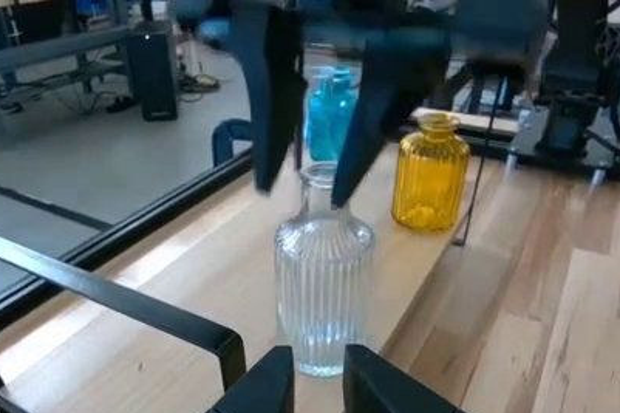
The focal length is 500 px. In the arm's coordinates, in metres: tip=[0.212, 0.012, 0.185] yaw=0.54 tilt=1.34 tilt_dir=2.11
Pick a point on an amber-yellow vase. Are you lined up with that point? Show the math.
Amber-yellow vase: pixel (435, 152)
Going straight down, the gripper lands: below the picture
Gap right in the picture ~ 0.125 m
Gap up in the picture ~ 0.343 m
Picture right, in the arm's axes = (cos(yaw), sin(yaw)) = (cos(0.54), sin(0.54)) = (0.858, 0.514)
Picture up, in the arm's axes = (-sin(yaw), cos(yaw)) = (-0.514, 0.858)
Move = gap right * picture right + gap up * picture up = 0.125 * (0.858, 0.514) + 0.343 * (-0.514, 0.858) = (-0.069, 0.359) m
Target = tip + move = (0.212, 0.012) + (-0.069, 0.359) = (0.143, 0.371) m
Distance to move = sqrt((-0.069)**2 + 0.359**2) = 0.366 m
Lined up (within 0.02 m)? 0.366 >= 0.02, so no
